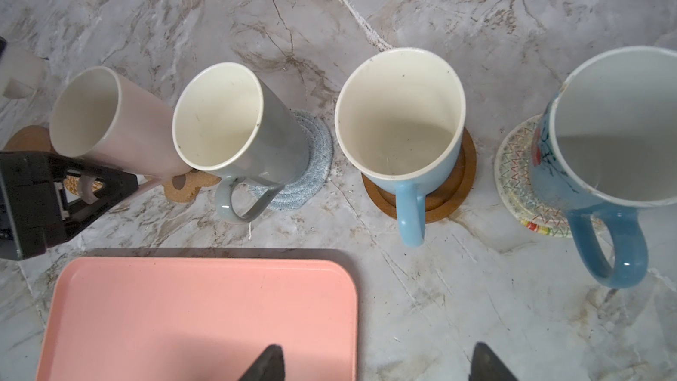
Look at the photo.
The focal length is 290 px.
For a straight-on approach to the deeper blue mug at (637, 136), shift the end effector 0.18 m to the right and 0.03 m up.
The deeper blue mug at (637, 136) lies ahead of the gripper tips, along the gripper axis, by 0.13 m.
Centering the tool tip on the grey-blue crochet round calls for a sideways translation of 0.08 m to the left.
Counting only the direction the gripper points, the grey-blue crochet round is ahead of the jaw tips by 0.21 m.
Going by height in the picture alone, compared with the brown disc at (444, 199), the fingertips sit lower.
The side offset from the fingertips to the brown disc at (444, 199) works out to 0.06 m to the right.
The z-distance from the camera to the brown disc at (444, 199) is 0.26 m.
